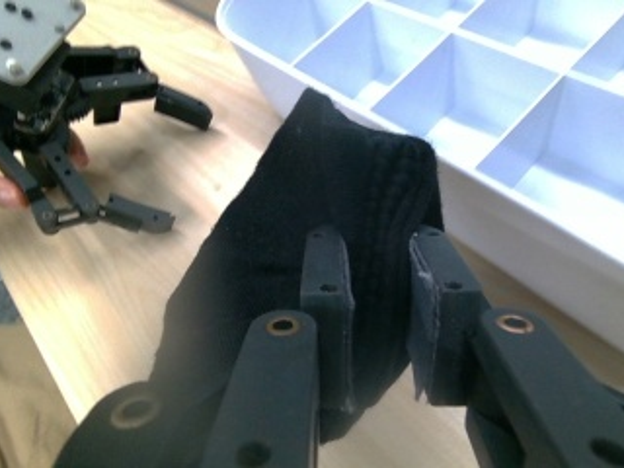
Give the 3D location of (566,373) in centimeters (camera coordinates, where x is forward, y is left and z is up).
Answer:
(5.5, -3.4, -1.9)

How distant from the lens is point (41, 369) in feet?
1.150

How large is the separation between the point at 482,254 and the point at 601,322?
5.9 centimetres

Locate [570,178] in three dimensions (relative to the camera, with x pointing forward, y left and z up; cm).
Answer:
(21.0, -13.3, 2.9)

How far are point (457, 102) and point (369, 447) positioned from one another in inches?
7.72

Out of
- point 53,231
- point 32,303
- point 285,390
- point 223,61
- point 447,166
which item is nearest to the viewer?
point 285,390

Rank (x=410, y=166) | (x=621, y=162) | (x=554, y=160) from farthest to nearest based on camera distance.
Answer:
(x=554, y=160)
(x=621, y=162)
(x=410, y=166)

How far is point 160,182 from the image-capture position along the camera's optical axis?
31.0 centimetres

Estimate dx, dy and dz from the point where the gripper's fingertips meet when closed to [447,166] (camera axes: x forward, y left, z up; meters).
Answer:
(0.039, -0.034, 0.031)

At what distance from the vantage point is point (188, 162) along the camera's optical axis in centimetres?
31.0

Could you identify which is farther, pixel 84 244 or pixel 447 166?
pixel 84 244

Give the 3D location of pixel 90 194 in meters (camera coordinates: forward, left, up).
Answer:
(0.255, 0.129, 0.023)

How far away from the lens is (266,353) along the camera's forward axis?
62mm

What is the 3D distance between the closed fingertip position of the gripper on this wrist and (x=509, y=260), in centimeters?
10.2

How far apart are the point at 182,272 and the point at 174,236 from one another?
2.8 centimetres

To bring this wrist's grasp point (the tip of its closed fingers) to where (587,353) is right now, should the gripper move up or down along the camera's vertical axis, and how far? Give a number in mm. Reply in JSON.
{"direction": "down", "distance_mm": 46}

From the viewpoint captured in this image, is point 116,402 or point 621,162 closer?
point 116,402

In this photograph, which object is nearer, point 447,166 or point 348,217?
point 348,217

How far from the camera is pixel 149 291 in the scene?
10.55 inches

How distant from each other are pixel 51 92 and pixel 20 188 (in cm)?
5.8

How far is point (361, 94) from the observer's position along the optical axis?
283 millimetres

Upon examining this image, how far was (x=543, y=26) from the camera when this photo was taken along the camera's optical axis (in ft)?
0.844

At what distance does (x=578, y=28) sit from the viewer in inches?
9.53

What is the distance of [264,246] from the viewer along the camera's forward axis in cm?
10.9

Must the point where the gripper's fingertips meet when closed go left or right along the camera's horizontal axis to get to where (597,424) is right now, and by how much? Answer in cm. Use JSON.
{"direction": "right", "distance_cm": 1.8}

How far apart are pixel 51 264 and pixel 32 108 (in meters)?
0.116

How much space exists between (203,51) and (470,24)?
236 millimetres
